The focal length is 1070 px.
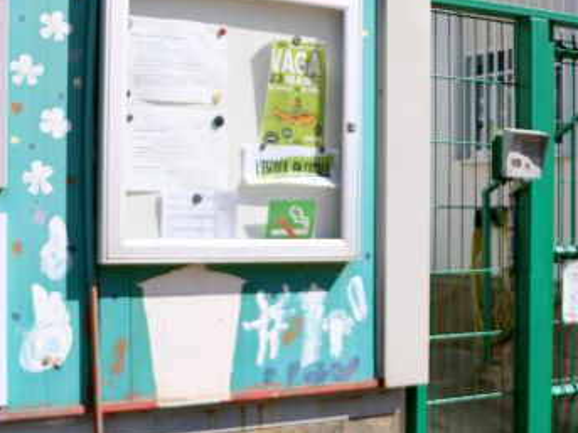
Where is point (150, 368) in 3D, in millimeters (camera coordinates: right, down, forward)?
(-410, 451, 3172)

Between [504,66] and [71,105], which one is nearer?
[71,105]

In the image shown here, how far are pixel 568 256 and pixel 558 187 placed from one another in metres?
0.28

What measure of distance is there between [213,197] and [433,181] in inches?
37.9

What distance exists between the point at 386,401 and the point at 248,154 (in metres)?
1.01

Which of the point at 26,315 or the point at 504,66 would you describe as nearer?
the point at 26,315

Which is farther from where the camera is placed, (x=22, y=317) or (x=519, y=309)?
(x=519, y=309)

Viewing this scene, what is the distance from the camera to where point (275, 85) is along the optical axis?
3.34 m

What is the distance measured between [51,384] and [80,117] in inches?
30.0

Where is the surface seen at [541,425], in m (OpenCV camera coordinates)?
(0.96, 0.79, 3.99)

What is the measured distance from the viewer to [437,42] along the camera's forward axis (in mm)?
4024

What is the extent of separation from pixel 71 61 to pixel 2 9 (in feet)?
0.77

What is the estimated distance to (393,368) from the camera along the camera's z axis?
356cm

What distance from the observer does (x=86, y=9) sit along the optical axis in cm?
306

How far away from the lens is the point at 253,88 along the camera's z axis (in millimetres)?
3300

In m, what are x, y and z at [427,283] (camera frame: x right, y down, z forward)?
(0.47, 0.23, 3.62)

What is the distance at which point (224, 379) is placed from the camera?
3.30 m

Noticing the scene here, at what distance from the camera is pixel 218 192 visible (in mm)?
3236

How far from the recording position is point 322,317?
3.45 meters

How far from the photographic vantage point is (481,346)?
13.0 feet

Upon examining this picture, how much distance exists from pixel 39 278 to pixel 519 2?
27.2 ft
